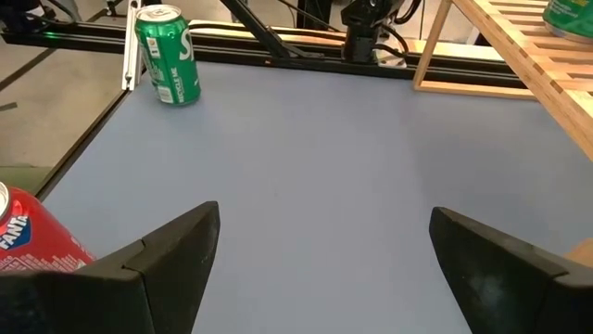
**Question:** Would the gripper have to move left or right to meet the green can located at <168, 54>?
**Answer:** Left.

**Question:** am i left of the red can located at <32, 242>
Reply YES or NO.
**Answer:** NO.

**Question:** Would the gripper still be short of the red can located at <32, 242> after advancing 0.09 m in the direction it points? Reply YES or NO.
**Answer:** NO.

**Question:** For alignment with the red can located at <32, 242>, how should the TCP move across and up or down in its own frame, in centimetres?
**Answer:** Left: 17.5 cm / down: 5.1 cm.

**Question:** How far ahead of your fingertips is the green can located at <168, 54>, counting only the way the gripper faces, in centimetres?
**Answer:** 31.2 cm.

